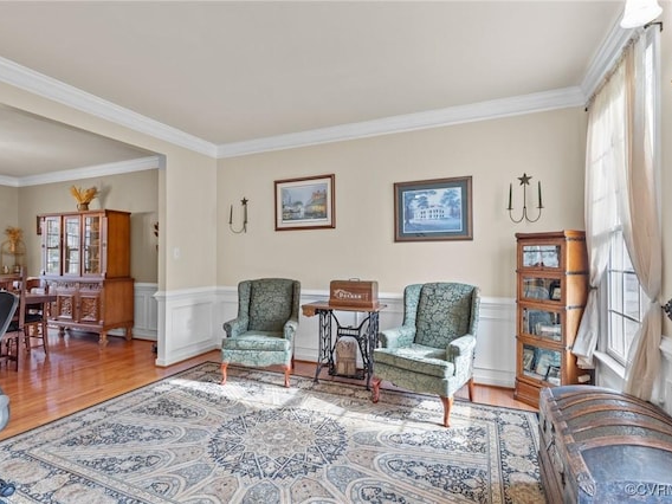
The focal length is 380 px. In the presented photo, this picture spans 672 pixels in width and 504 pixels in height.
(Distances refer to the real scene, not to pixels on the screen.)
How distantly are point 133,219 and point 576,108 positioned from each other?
5.57 meters

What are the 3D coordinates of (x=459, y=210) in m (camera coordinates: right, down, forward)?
(1.16, -0.40, 3.63)

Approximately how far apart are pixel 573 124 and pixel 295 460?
11.0 ft

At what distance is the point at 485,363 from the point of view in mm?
3547

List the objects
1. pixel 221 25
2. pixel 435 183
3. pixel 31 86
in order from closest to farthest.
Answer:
pixel 221 25, pixel 31 86, pixel 435 183

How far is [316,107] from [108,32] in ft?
5.71

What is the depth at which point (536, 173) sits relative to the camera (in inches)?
134

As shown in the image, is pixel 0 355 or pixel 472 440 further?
pixel 0 355

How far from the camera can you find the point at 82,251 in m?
5.25

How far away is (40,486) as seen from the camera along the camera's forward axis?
6.22ft

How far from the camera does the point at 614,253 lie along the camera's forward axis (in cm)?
276

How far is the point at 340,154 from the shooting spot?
4126mm

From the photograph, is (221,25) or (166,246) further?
(166,246)

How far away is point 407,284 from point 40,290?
5591 mm

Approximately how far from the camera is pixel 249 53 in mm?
2574

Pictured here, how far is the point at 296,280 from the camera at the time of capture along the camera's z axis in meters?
4.07

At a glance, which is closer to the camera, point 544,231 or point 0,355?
point 544,231

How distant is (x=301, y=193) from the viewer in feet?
14.1

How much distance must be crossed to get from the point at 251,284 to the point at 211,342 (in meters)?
1.21

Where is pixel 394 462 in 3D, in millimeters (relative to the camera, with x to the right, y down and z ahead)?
(334, 1209, 2200)

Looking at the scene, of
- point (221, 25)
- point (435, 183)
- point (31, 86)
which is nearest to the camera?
point (221, 25)

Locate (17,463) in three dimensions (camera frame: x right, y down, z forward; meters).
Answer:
(-1.83, 1.21, 2.10)

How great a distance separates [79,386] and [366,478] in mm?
2848
